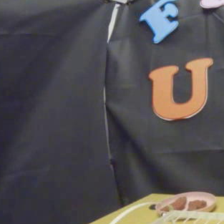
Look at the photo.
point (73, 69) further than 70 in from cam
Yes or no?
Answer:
No.
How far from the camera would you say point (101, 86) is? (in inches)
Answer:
51.5 in.
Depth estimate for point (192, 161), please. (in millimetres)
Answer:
930 mm.
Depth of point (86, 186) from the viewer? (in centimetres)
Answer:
110.0 cm.
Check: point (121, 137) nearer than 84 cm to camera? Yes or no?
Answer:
No.
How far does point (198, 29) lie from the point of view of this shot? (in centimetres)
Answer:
102.6 cm.
